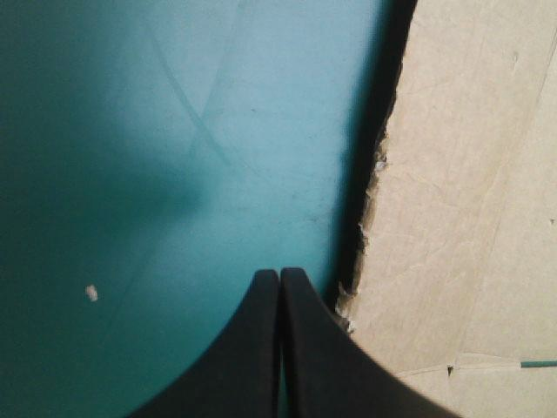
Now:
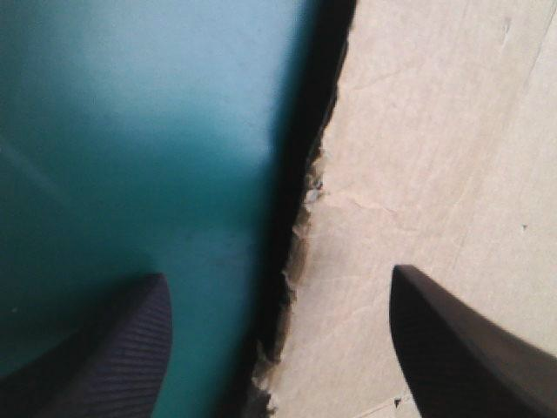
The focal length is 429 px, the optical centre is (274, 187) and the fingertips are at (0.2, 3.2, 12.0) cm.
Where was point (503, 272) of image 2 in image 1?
[537, 261]
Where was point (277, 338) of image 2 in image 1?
[354, 276]
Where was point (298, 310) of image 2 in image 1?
[370, 254]
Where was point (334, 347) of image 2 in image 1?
[396, 293]
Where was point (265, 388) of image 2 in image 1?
[345, 316]
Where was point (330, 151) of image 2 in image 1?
[391, 135]
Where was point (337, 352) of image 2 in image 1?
[398, 298]
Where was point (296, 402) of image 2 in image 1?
[368, 334]
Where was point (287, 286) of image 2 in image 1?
[362, 235]
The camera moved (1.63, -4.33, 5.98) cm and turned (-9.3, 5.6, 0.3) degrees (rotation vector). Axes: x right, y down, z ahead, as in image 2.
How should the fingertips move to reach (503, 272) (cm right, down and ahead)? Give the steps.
In image 1: (537, 261)
Lens distortion: small
Without the rotation = (537, 261) rotated by (9.3, -5.6, -0.3) degrees = (479, 187)
Parallax in y = 187 - 272 = -85 px
Pixels from centre = 187 - 187 = 0 px
Depth = (focal length * move down - pixels from centre * move ahead) / parallax = (429 * (-4.33) - 0 * 5.98) / (-85) = (-1857.57 - 0) / (-85) = -1857.57 / (-85) = 21.9 cm
Right of the camera: about 11.5 cm
Down from the camera: about 4.3 cm
Offset = (right, down, depth) - fingertips = (11.5, 4.3, 21.9) - (0.2, 3.2, 12.0) = (11.3, 1.1, 9.9) cm
Between the fingers? no
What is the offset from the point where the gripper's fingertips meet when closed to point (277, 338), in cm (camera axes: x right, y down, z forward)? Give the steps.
In image 1: (354, 276)
Lens distortion: small
Without the rotation = (354, 276) rotated by (9.3, -5.6, -0.3) degrees = (310, 204)
Parallax in y = 204 - 338 = -134 px
Pixels from centre = 204 - 187 = 17 px
Depth = (focal length * move down - pixels from centre * move ahead) / parallax = (429 * (-4.33) - 17 * 5.98) / (-134) = (-1857.57 - 101.66) / (-134) = -1959.23 / (-134) = 14.6 cm
Right of the camera = (x - centre x) * depth / focal length = (277 - 274) * 14.6 / 429 = 0.1 cm
Down from the camera = (y - centre y) * depth / focal length = (338 - 187) * 14.6 / 429 = 5.1 cm
Offset = (right, down, depth) - fingertips = (0.1, 5.1, 14.6) - (0.2, 3.2, 12.0) = (-0.1, 1.9, 2.6) cm
Between the fingers? no
